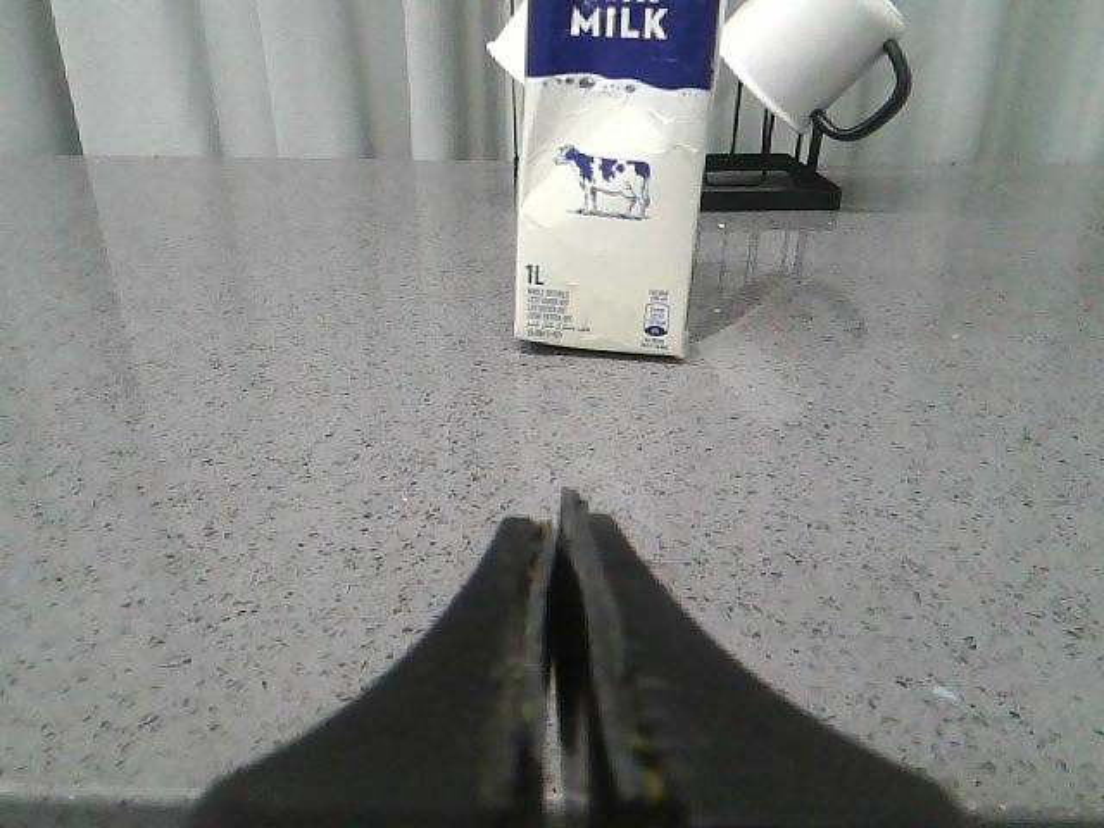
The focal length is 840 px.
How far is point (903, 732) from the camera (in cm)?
18.6
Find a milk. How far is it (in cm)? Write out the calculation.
Location: (618, 69)
Edge pixels: (522, 163), (701, 178)
Size in the image = sqrt((701 - 522)**2 + (178 - 163)**2) = 180 px
Actual size ~ 7.0 cm
Distance = focal length * actual size / size in the image = 840 * 7.0 / 180 = 32.7 cm
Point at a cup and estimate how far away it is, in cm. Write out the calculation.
Location: (799, 52)
Edge pixels: (733, 70), (908, 70)
Size in the image = 908 - 733 = 175 px
Actual size ~ 10.6 cm
Distance = focal length * actual size / size in the image = 840 * 10.6 / 175 = 50.9 cm
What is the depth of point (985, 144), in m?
0.752
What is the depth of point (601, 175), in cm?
32.8
